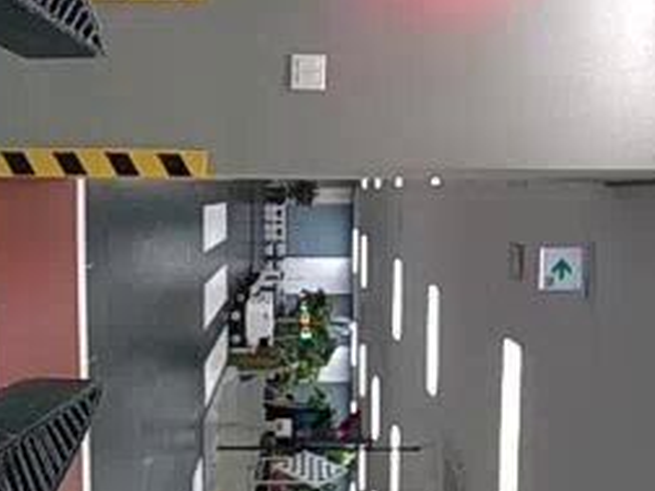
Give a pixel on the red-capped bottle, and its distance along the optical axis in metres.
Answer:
No red-capped bottle visible
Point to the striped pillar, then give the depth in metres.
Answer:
(487,79), 2.01 meters
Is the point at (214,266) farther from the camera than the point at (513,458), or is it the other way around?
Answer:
point at (214,266)
